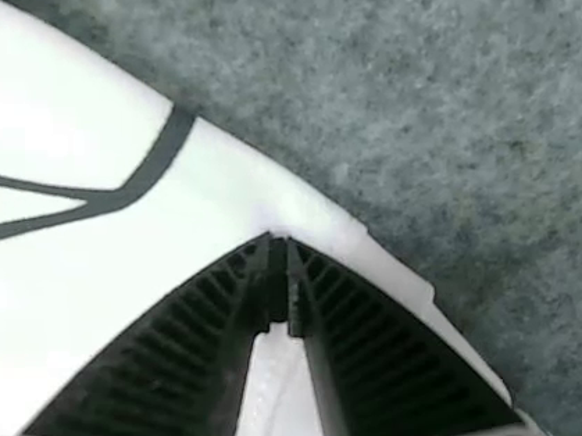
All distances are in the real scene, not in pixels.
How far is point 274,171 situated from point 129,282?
3.6cm

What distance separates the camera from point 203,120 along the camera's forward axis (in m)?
0.11

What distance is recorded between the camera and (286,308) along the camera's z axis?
0.393 feet

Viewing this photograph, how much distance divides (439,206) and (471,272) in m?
0.02

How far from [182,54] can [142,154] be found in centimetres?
1.9

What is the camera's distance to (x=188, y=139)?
11.2cm

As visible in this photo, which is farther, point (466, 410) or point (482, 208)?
point (482, 208)

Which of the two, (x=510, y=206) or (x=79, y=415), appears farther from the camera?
(x=510, y=206)

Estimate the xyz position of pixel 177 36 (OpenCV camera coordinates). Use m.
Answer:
(-0.019, -0.031, 0.106)

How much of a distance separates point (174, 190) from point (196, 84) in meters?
0.02

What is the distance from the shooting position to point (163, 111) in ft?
0.36

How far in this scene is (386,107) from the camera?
4.31 inches

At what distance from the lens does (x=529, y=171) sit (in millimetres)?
113

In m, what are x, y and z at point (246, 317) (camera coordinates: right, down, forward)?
(-0.007, 0.017, 0.109)

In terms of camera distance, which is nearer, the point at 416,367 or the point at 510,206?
the point at 416,367

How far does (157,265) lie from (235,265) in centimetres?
1.6

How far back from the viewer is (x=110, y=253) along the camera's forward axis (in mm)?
122

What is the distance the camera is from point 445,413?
86 mm

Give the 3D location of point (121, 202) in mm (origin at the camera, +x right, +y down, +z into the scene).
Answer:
(-31, -3, 117)

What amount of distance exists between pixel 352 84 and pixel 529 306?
5.8 cm

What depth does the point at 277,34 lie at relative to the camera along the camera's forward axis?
0.10m
